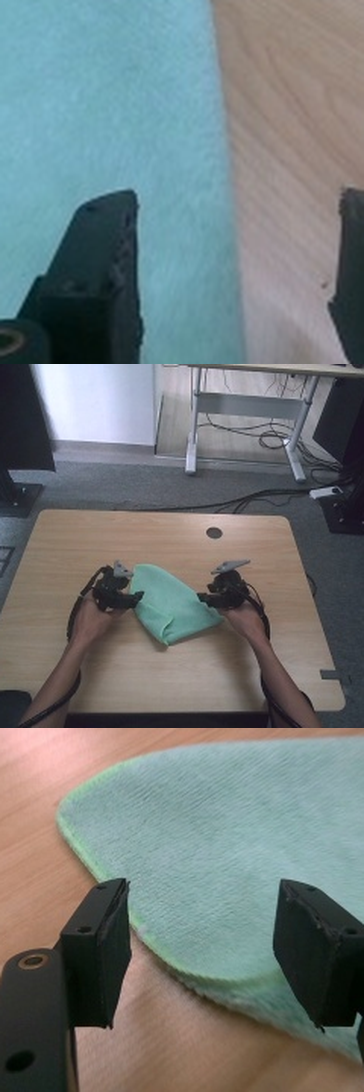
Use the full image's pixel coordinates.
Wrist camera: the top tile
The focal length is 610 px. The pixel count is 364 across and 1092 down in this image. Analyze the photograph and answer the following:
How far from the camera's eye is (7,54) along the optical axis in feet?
0.592

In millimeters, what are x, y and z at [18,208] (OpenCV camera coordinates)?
(-41, 7, 154)

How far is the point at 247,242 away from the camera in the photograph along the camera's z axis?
0.150 metres

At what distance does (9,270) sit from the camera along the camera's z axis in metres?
0.140

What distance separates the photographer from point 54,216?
15.1 cm

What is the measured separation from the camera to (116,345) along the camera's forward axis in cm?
7.6

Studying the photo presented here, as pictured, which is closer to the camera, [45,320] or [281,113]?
[45,320]

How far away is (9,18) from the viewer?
0.187m

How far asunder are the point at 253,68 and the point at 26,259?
0.082 m

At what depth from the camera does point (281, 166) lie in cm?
15.9

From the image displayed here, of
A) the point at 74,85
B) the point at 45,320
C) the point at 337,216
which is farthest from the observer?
the point at 74,85

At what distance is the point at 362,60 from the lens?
0.173 metres

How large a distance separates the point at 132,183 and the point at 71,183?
0.053 ft

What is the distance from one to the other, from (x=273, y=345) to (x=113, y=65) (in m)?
0.090

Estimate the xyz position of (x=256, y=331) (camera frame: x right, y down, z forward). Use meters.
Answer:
(0.017, 0.035, 0.139)

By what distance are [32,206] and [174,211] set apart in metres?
0.036

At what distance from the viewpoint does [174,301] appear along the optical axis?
0.140 metres

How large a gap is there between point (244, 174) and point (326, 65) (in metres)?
0.042

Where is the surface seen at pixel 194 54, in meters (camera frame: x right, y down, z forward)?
(0.004, -0.036, 0.175)

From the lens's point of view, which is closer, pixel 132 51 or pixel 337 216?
pixel 337 216

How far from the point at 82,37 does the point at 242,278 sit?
0.087m

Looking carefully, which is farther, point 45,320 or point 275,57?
point 275,57

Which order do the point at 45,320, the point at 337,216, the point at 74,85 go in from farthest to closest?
1. the point at 74,85
2. the point at 337,216
3. the point at 45,320
